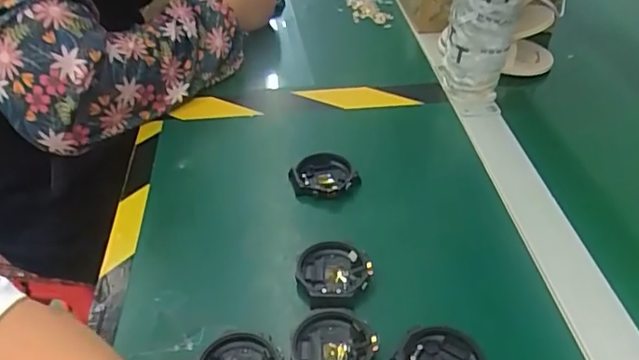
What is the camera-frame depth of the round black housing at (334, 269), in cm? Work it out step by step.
Edge pixels: (295, 270), (373, 270)
Real size across the line of sight ≈ 5.3 cm
Size in the image = 373 - 295 = 78 px
Focal length ≈ 540 px
Depth = focal length * real size / size in the image = 540 * 5.3 / 78 = 36.7 cm
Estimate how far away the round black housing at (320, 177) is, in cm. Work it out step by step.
Edge pixels: (288, 176), (359, 176)
Real size across the line of sight ≈ 6.0 cm
Size in the image = 359 - 288 = 71 px
Depth = focal length * real size / size in the image = 540 * 6.0 / 71 = 45.6 cm
